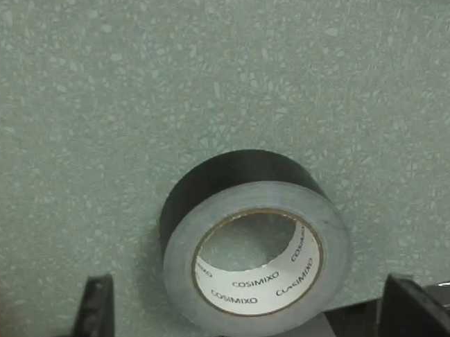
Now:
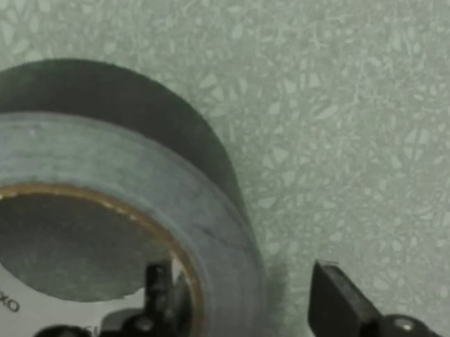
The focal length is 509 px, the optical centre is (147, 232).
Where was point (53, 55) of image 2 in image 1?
[235, 149]
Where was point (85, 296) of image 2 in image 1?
[242, 268]
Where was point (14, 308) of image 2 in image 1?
[212, 276]
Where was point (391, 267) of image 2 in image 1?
[406, 233]
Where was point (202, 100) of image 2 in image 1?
[305, 162]
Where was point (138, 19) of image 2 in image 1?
[275, 130]
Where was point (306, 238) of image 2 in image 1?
[360, 223]
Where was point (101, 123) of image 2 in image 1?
[284, 183]
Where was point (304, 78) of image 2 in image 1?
[354, 146]
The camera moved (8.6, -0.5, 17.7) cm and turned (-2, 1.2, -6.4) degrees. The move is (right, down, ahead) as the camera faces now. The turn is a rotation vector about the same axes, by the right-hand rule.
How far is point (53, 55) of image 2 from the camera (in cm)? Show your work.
Match in image 1: (235, 149)
Lens distortion: small
Without the rotation = (235, 149) rotated by (2, -1.2, 6.4) degrees = (234, 141)
Shift in x = 234 - 53 = 181 px
Pixels from centre = 234 - 147 = 87 px
Depth = (focal length * move right - pixels from centre * move ahead) / shift = (509 * 8.6 - 87 * 17.7) / 181 = (4377.4 - 1539.9) / 181 = 2837.5 / 181 = 15.7 cm
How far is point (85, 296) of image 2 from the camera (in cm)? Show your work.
Match in image 1: (242, 268)
Lens distortion: small
Without the rotation = (242, 268) rotated by (2, -1.2, 6.4) degrees = (227, 260)
Shift in x = 227 - 85 = 142 px
Pixels from centre = 227 - 147 = 80 px
Depth = (focal length * move right - pixels from centre * move ahead) / shift = (509 * 8.6 - 80 * 17.7) / 142 = (4377.4 - 1416) / 142 = 2961.4 / 142 = 20.9 cm
